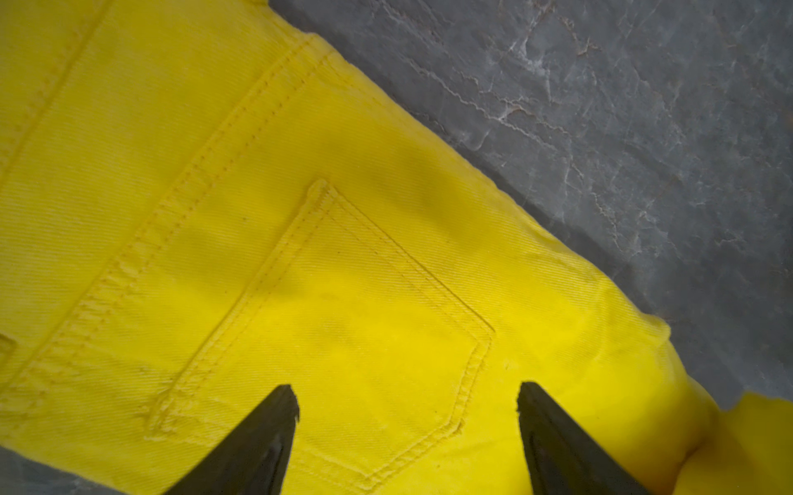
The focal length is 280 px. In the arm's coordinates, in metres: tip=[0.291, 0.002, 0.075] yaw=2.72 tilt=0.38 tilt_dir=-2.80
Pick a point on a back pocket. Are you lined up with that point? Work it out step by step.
Back pocket: at (343, 326)
Going straight down, the gripper lands at: (372, 331)
Error right in the picture ≈ -0.014 m
Error up in the picture ≈ 0.004 m
Picture right, in the arm's axes = (cos(yaw), sin(yaw)) = (cos(2.72), sin(2.72)) = (-0.912, 0.409)
Picture up, in the arm's axes = (-sin(yaw), cos(yaw)) = (-0.409, -0.912)
Move = error right × picture right + error up × picture up = -0.014 × (-0.912, 0.409) + 0.004 × (-0.409, -0.912) = (0.011, -0.009) m
Target = tip + move = (0.291, 0.002) + (0.011, -0.009) = (0.302, -0.007) m
Length of the move = √(0.011² + (-0.009)²) = 0.014 m
Lined up (within 0.02 m)? 0.014 < 0.02, so yes
